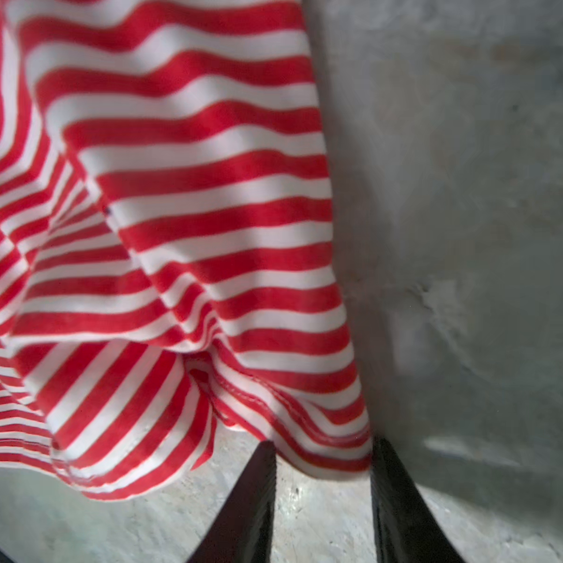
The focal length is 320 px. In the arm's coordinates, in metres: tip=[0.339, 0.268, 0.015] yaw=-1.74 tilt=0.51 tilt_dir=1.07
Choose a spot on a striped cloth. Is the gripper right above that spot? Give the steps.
Striped cloth: at (145, 350)
Going straight down, the gripper lands at: (315, 457)
Offset right in the image ≈ -0.044 m
Offset up in the image ≈ 0.031 m
Image right, in the arm's axes = (cos(yaw), sin(yaw)) = (cos(-1.74), sin(-1.74)) = (-0.168, -0.986)
Image up, in the arm's axes = (-sin(yaw), cos(yaw)) = (0.986, -0.168)
Move = offset right × image right + offset up × image up = -0.044 × (-0.168, -0.986) + 0.031 × (0.986, -0.168) = (0.038, 0.038) m
Goal = tip + move = (0.339, 0.268) + (0.038, 0.038) = (0.377, 0.306) m
Length of the move = √(0.038² + 0.038²) = 0.054 m
Lined up (within 0.02 m)? 0.054 ≥ 0.02, so no
